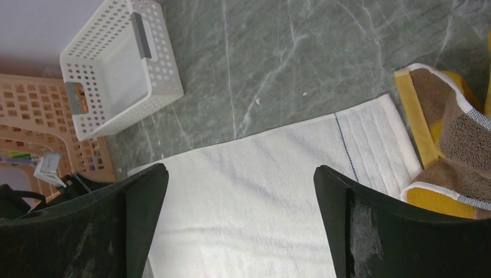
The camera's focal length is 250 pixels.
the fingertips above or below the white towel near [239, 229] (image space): above
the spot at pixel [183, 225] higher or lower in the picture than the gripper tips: lower
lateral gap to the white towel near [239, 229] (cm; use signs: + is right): -1.3
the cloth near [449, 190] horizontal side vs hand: right
